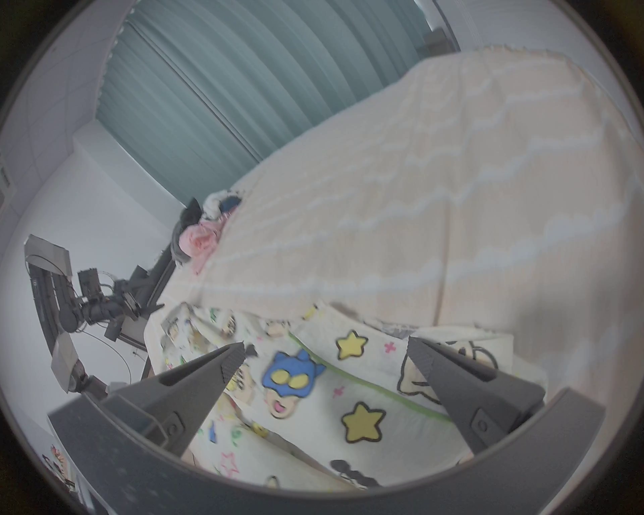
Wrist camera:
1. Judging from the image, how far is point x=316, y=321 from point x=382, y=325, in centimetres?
roughly 6.0 cm
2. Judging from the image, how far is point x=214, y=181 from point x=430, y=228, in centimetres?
roughly 228.7 cm
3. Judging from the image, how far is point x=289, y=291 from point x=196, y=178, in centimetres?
roughly 235.7 cm
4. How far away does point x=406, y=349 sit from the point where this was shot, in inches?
That's 3.9 in.
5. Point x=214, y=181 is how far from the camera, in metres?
Roughly 1.747 m.
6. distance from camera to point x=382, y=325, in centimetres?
About 11.8 cm.
